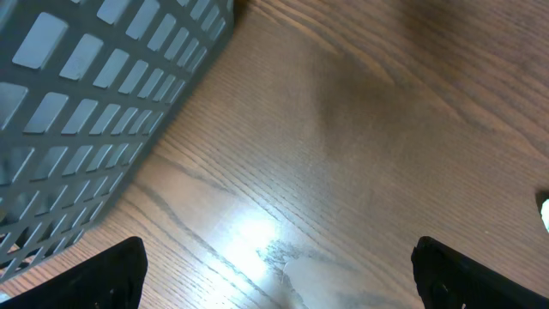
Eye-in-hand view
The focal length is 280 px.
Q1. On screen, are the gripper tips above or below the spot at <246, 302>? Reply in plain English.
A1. The gripper tips appear above the spot at <246, 302> in the 2D image.

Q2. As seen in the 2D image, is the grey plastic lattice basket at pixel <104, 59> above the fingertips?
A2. Yes.

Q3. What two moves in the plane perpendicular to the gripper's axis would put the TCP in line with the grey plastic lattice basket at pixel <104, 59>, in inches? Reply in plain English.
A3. The sideways and vertical offset from the gripper's axis to the grey plastic lattice basket at pixel <104, 59> is 3.9 in left and 2.0 in up.

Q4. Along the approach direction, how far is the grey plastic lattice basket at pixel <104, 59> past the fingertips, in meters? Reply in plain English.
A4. The along-axis distance from the fingertips to the grey plastic lattice basket at pixel <104, 59> works out to 0.097 m.

